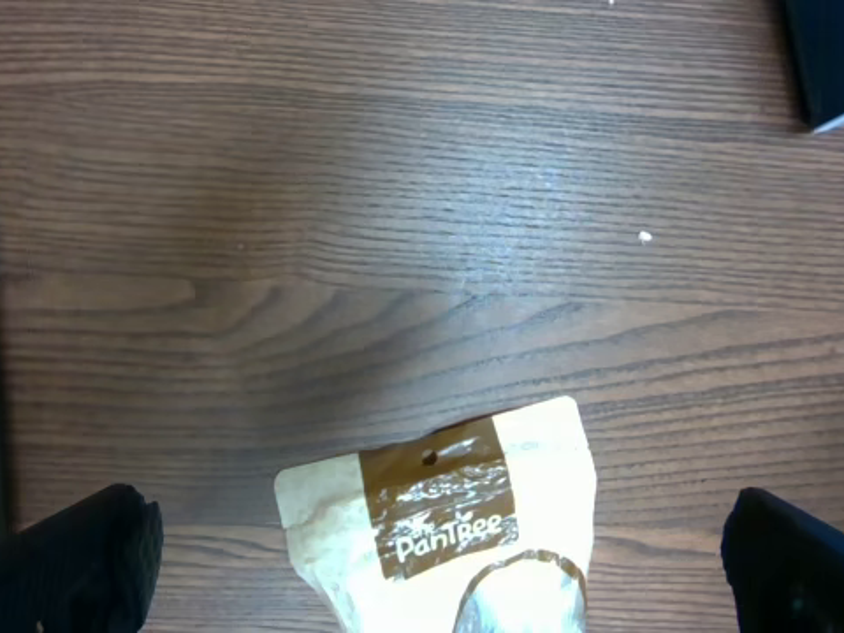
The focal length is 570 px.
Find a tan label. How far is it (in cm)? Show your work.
Pixel: (438, 477)
Edge pixels: (371, 519), (508, 480)
Apparent span = sqrt((508 - 371)^2 + (519 - 480)^2) = 142 px
True span ≈ 6.8 cm
Depth = focal length * true span / apparent span = 570 * 6.8 / 142 = 27.3 cm
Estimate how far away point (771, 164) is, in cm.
28.1
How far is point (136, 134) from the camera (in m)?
0.26
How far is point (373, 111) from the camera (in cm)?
26.2
